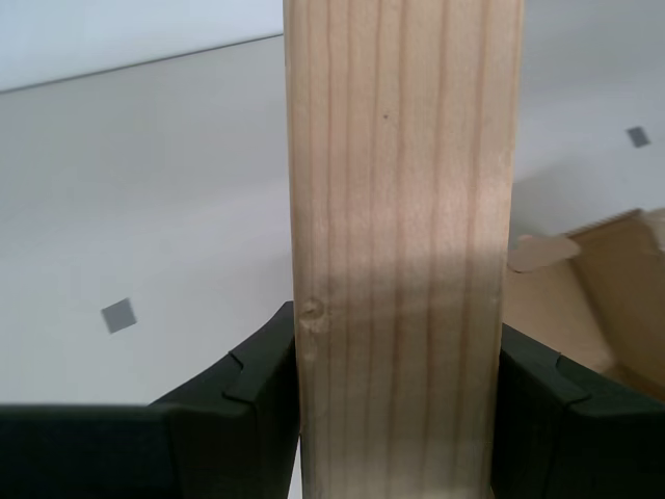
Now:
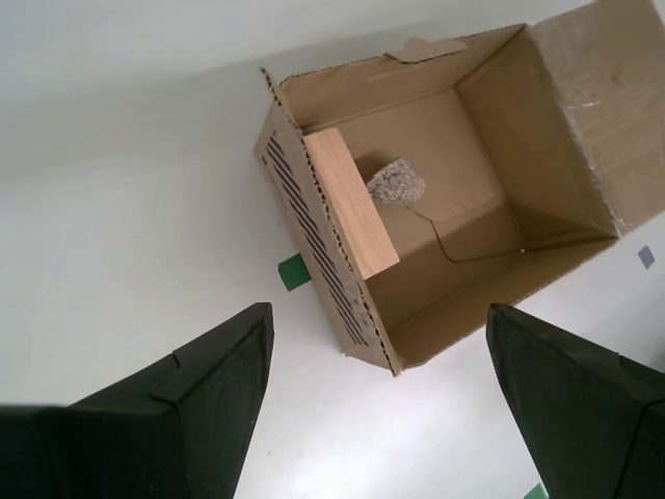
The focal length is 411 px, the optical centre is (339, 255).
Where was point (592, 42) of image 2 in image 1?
out of view
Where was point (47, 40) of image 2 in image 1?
[209, 221]
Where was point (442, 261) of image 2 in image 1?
hidden
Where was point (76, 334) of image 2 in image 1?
hidden
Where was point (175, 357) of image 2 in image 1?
on the gripper
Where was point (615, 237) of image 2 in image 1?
out of view
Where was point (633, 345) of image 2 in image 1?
out of view
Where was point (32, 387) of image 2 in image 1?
out of view
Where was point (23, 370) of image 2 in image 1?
out of view
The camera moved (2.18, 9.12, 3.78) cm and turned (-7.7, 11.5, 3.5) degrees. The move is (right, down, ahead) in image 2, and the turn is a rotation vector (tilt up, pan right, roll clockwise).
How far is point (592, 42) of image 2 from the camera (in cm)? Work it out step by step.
In image 1: out of view, so can't triangulate
Estimated depth ≈ 32.0 cm
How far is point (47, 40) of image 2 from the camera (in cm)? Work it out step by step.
In image 1: (209, 221)
Lens distortion: small
Corrected for the turn = (209, 221) rotated by (7.7, -11.5, -3.5) degrees = (103, 170)
Shift in y = 170 - 40 = 130 px
Pixels from centre = 170 - 255 = -85 px
Depth = (focal length × move down - pixels from centre × move ahead) / shift = (411 × 9.12 - (-85) × 3.78) / 130 = (3748.32 - (-321.3)) / 130 = 4069.62 / 130 = 31.3 cm
